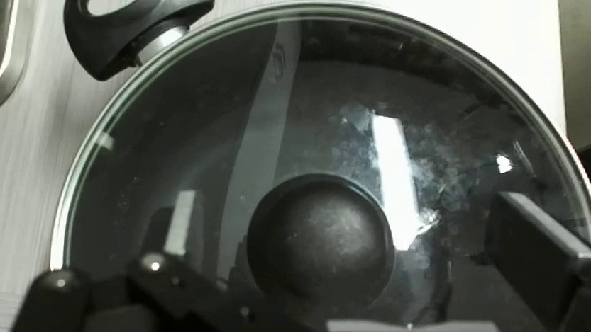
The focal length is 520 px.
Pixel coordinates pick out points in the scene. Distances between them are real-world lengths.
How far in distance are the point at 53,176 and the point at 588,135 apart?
133.1 cm

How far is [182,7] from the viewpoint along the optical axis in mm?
277

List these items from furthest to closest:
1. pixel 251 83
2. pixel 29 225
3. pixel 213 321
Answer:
pixel 29 225 → pixel 251 83 → pixel 213 321

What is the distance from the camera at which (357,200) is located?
22.2 cm

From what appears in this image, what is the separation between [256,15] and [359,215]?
12.0 centimetres

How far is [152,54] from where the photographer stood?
27.6 cm

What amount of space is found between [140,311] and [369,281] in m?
0.124

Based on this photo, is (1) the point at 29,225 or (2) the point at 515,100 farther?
(1) the point at 29,225

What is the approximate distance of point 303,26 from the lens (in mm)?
274

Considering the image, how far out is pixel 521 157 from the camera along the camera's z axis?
0.856 feet

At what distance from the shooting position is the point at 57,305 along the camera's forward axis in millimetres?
97

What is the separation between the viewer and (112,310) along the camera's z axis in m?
0.106

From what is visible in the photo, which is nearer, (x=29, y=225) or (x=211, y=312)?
(x=211, y=312)

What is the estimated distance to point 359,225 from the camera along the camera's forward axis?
21.7 cm

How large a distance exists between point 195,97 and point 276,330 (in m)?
0.212

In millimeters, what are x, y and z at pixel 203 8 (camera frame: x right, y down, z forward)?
(-52, -89, 287)

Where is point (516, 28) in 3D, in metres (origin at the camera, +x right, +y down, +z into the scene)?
(0.159, -0.100, 0.392)
